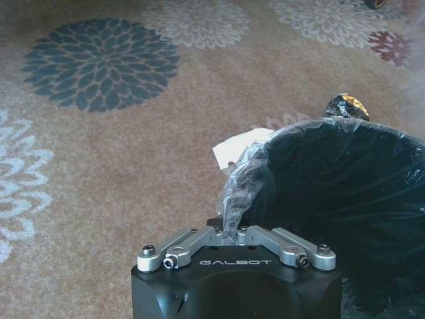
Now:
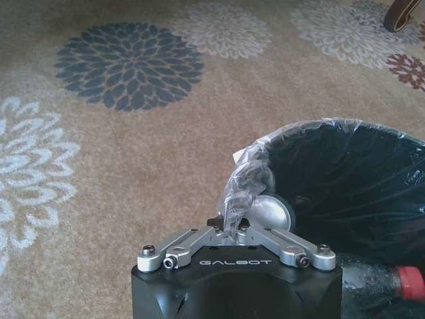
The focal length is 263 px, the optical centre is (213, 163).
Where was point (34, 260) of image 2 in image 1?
[11, 274]
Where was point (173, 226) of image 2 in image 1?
[154, 228]
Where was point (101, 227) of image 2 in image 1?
[80, 235]
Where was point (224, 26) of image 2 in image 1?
[199, 15]
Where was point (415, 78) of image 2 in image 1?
[397, 55]
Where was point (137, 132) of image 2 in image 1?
[112, 133]
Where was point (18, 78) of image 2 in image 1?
out of view
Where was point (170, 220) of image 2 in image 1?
[151, 222]
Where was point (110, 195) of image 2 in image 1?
[87, 201]
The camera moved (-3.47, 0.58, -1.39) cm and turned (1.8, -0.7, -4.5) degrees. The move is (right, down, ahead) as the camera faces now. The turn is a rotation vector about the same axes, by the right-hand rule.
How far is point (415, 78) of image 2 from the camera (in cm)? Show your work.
Same point in image 1: (397, 55)
Lens distortion: small
Corrected for the turn = (397, 55) rotated by (-1.8, 0.7, 4.5) degrees = (407, 78)
Disparity in x = 407 - 415 = -8 px, too small to triangulate
Depth by eye ≈ 87.2 cm
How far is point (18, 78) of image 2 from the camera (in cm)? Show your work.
Same point in image 1: out of view, so can't triangulate
Depth by eye ≈ 60.2 cm
